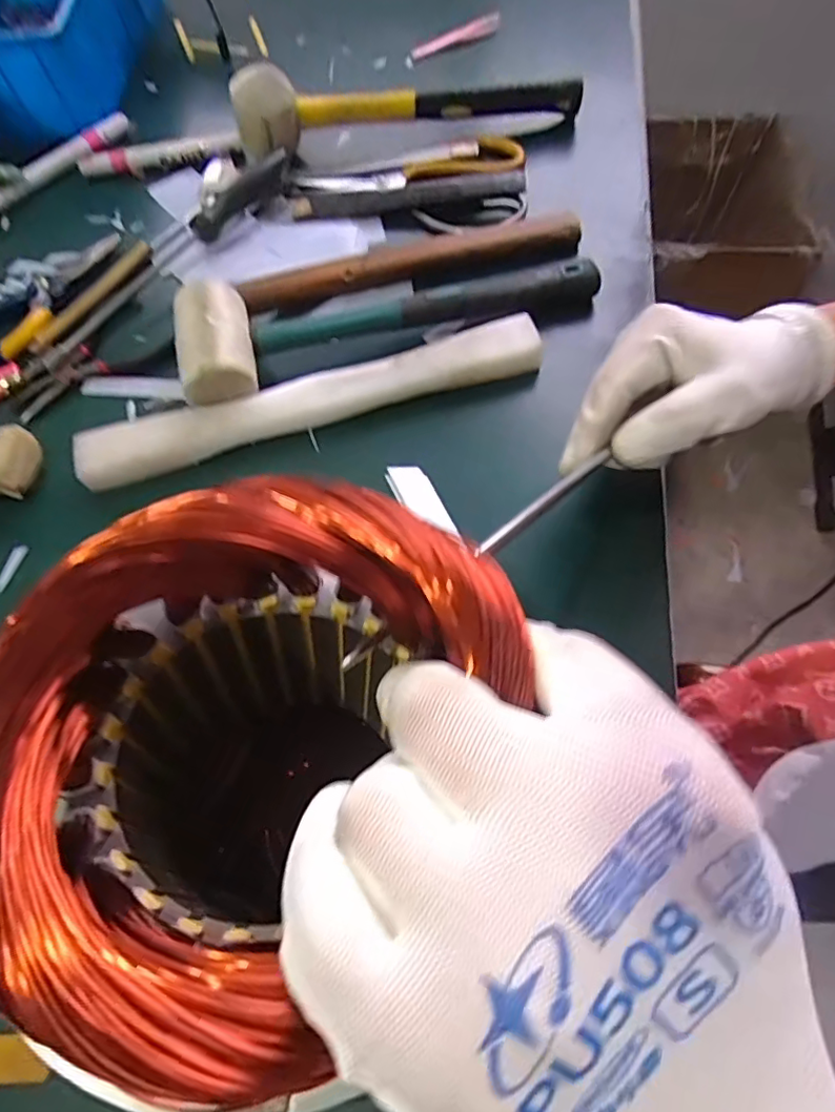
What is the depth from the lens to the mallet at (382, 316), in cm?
39.5
